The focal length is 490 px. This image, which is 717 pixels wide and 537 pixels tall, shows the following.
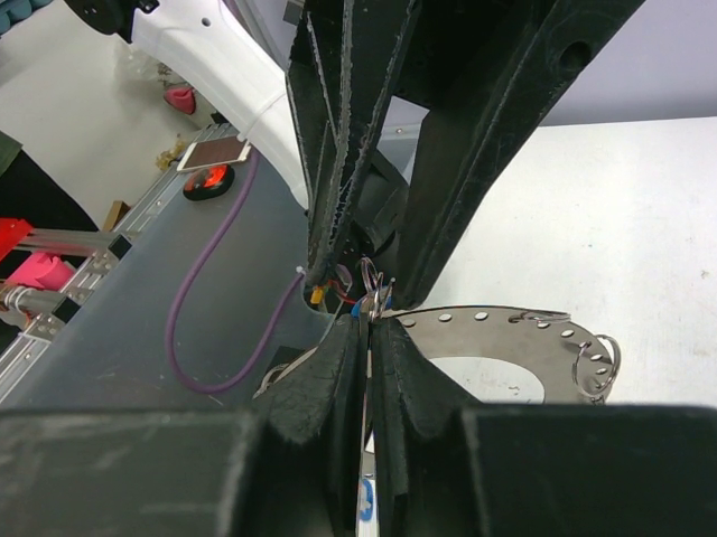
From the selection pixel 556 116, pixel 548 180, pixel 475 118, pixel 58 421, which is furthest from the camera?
pixel 556 116

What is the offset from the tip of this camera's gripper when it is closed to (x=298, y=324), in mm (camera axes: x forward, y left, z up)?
(385, 68, -44)

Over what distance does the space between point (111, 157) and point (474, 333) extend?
8.830 feet

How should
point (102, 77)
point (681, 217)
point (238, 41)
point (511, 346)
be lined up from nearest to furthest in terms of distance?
1. point (511, 346)
2. point (238, 41)
3. point (681, 217)
4. point (102, 77)

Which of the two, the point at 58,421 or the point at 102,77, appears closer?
the point at 58,421

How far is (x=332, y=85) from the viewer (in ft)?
0.45

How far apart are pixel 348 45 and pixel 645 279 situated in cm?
40.5

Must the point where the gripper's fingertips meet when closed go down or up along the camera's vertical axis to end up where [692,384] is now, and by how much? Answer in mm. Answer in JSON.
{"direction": "down", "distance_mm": 69}

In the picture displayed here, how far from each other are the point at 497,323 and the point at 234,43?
0.33m

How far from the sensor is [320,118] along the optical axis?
6.08 inches

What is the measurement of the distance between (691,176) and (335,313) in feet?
1.29

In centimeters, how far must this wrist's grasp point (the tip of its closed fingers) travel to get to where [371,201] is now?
28.0

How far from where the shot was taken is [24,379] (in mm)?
657

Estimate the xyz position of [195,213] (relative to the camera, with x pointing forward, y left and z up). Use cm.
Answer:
(77.3, 25.5, 8.7)

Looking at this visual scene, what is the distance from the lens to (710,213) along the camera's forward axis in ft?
1.44

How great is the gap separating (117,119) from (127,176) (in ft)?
0.93

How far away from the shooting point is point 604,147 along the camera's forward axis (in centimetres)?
54.7

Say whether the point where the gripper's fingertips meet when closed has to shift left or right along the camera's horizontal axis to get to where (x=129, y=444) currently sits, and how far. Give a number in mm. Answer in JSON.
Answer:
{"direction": "left", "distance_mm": 18}

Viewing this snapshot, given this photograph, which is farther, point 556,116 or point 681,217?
point 556,116

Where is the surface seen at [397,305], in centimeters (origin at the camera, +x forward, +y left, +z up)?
(14.2, -1.1, -1.1)

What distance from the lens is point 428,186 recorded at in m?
0.14

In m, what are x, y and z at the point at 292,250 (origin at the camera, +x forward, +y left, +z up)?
(0.625, 0.082, 0.024)

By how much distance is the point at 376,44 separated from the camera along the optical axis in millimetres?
113

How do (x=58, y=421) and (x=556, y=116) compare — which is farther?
(x=556, y=116)

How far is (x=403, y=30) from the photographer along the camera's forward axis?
0.11 meters

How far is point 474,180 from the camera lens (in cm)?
12.7

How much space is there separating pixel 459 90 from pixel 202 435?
132 millimetres
